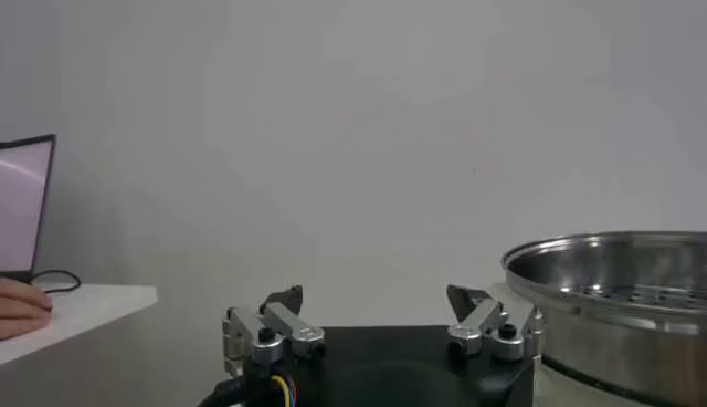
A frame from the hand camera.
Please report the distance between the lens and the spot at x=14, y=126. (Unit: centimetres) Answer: 75.6 centimetres
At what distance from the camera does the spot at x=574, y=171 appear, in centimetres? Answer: 64.4 centimetres
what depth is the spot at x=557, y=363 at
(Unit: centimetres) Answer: 31.2 centimetres
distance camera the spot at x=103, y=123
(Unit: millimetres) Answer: 725 millimetres
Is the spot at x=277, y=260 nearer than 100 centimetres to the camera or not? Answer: yes
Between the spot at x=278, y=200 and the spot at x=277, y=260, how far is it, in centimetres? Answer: 11.7 centimetres
